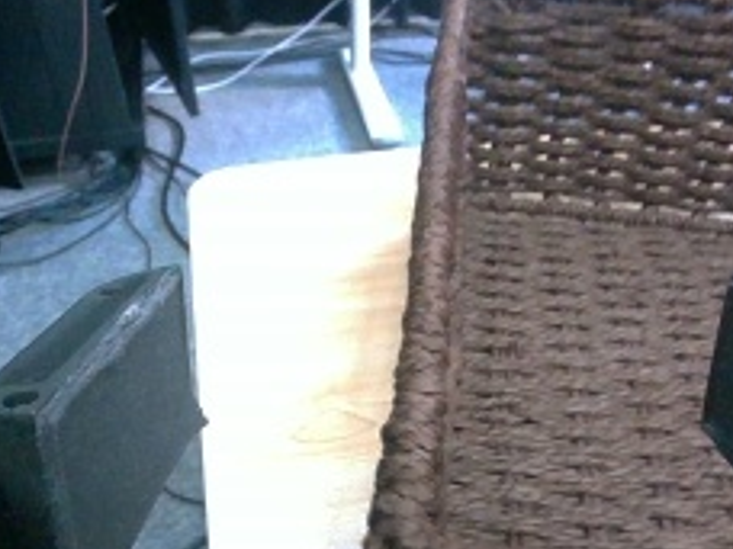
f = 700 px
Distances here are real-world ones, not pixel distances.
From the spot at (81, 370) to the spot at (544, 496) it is 7.5 inches.
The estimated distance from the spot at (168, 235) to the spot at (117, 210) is 5.6 inches.
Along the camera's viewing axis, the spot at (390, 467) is 4.3 inches out.
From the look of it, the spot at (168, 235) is 53.5 inches from the camera.
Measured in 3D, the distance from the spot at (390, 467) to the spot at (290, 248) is 9.5 inches.
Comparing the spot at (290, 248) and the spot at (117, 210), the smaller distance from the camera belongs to the spot at (290, 248).
